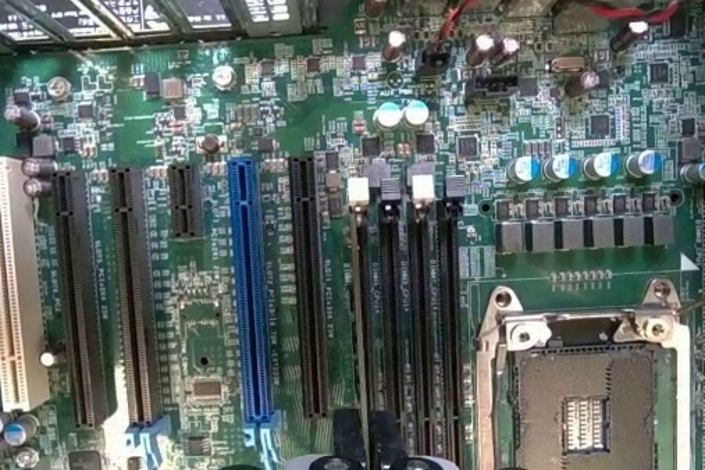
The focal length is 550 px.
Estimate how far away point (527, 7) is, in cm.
18.1
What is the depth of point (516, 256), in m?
0.194
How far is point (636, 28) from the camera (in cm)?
17.7
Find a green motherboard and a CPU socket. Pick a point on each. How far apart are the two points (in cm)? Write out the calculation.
Green motherboard: at (199, 116), depth: about 19.3 cm
CPU socket: at (587, 413), depth: about 19.7 cm
Gap in the image plane: about 17.5 cm
Depth gap = 19.7 - 19.3 = 0.4 cm
Distance = sqrt(gap in the image plane^2 + depth gap^2) = sqrt(17.5^2 + 0.4^2) = 17.5 cm
